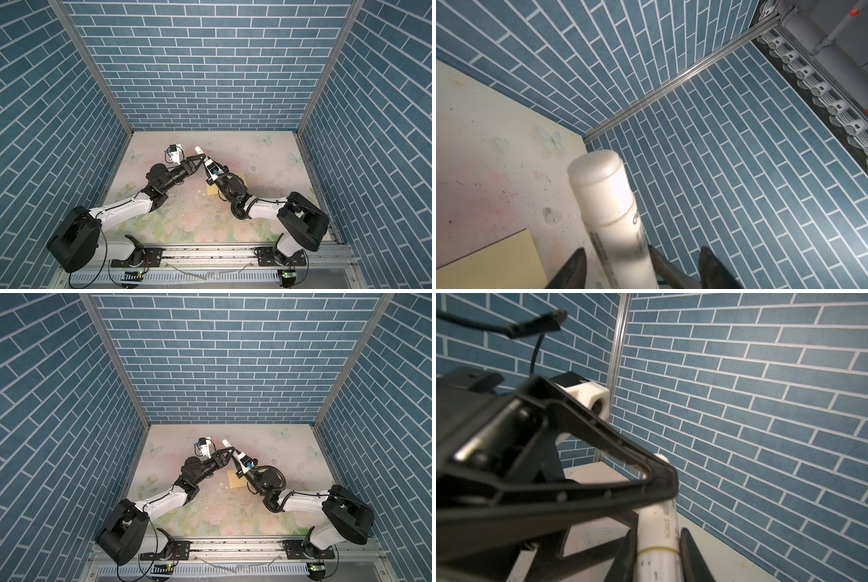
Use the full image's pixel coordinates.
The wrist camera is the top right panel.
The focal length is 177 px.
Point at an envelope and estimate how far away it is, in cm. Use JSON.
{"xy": [476, 267], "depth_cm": 25.3}
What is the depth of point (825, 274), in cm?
55.2
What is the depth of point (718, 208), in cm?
65.9
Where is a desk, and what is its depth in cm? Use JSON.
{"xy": [450, 143], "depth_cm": 29.8}
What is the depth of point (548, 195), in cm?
44.8
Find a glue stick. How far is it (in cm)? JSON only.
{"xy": [611, 217], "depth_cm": 7.0}
